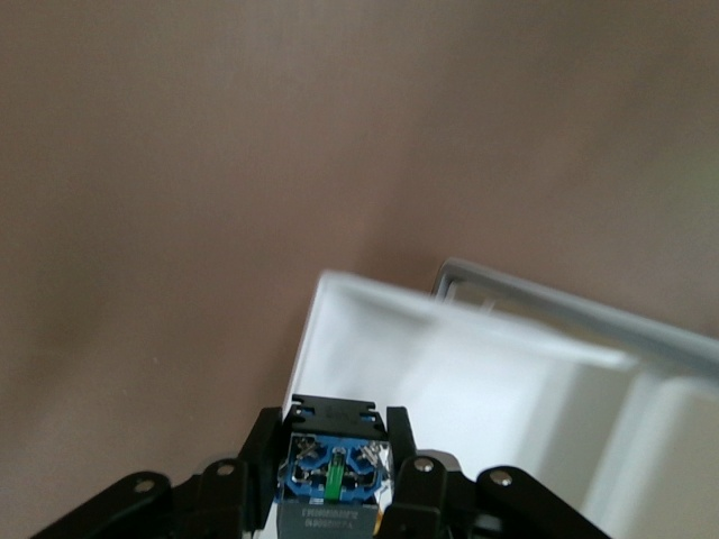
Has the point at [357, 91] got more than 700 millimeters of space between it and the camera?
No
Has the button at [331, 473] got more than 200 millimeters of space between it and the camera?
No
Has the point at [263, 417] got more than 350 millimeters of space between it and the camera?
No
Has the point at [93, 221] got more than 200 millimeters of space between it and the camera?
Yes
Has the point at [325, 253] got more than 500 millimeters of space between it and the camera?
No
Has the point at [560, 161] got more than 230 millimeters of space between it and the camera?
Yes
